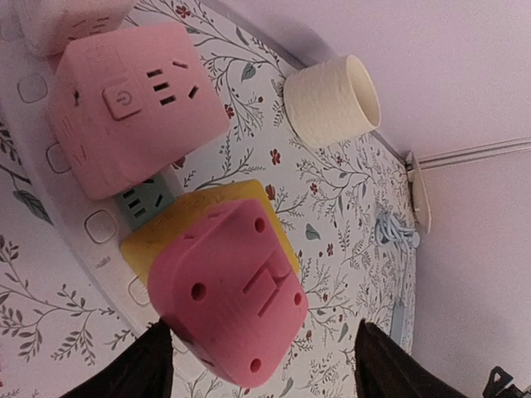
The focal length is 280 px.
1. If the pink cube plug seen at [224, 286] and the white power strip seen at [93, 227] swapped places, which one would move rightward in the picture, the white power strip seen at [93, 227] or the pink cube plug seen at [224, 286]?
The white power strip
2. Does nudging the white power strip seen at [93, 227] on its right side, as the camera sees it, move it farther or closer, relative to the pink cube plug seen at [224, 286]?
Farther
